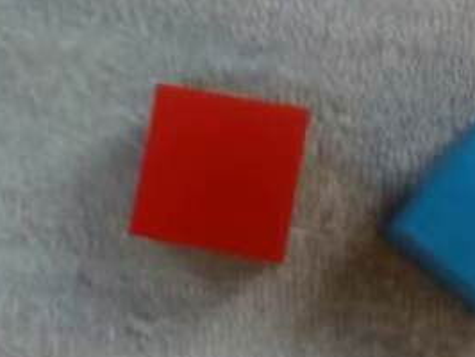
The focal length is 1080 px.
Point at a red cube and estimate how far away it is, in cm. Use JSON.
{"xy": [224, 154], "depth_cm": 26.5}
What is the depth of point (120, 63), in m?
0.31
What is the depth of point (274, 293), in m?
0.30
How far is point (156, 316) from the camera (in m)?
0.30
